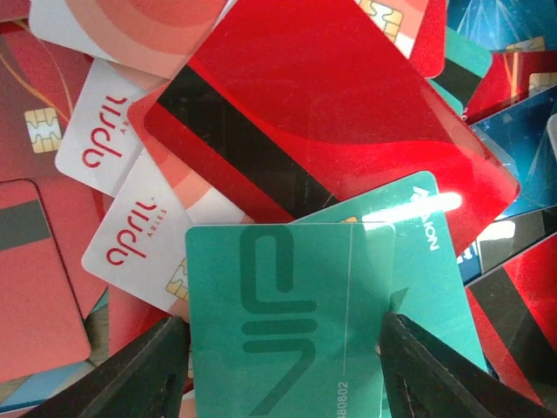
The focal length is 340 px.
Which of the teal card located at (289, 300) or the red VIP card located at (300, 122) leaves more empty space between itself and the top of the image?
The teal card.
Scanning the photo from top to bottom, which of the red VIP card located at (300, 122) or the teal card located at (289, 300) would you reach last?
The teal card.
